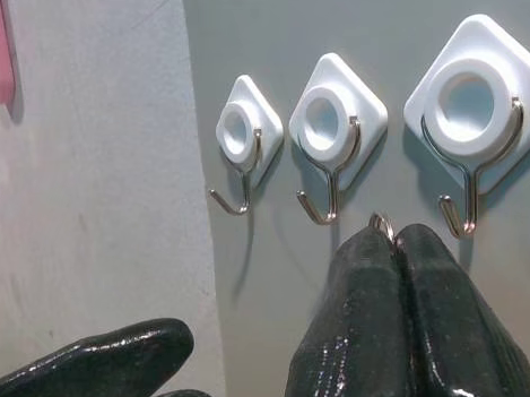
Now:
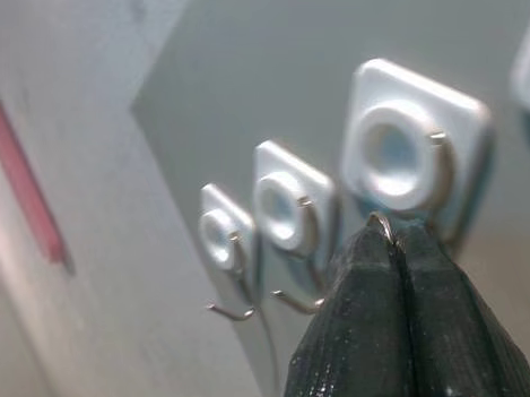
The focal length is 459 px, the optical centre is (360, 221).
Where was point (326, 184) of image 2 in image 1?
[378, 110]
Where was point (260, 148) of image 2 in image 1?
[325, 58]
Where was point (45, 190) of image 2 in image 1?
[14, 21]
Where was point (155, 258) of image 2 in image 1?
[139, 131]
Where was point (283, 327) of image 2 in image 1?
[271, 231]
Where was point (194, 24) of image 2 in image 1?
out of view
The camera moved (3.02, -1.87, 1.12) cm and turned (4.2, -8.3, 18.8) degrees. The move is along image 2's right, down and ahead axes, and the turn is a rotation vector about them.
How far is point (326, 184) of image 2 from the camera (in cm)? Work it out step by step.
In image 1: (378, 110)
Lens distortion: small
With the camera's turn undone = (378, 110) rotated by (-4.2, 8.3, -18.8) degrees = (412, 133)
Parallax in x = 412 - 326 = 86 px
Pixels from centre = 412 - 360 = 52 px
Depth = (focal length * move right - pixels from centre * move ahead) / parallax = (459 * 3.02 - 52 * 1.12) / 86 = (1386.18 - 58.24) / 86 = 1327.94 / 86 = 15.4 cm
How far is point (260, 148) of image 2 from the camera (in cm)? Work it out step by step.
In image 1: (325, 58)
Lens distortion: small
With the camera's turn undone = (325, 58) rotated by (-4.2, 8.3, -18.8) degrees = (347, 104)
Parallax in x = 347 - 260 = 87 px
Pixels from centre = 347 - 360 = -13 px
Depth = (focal length * move right - pixels from centre * move ahead) / parallax = (459 * 3.02 - (-13) * 1.12) / 87 = (1386.18 - (-14.56)) / 87 = 1400.74 / 87 = 16.1 cm
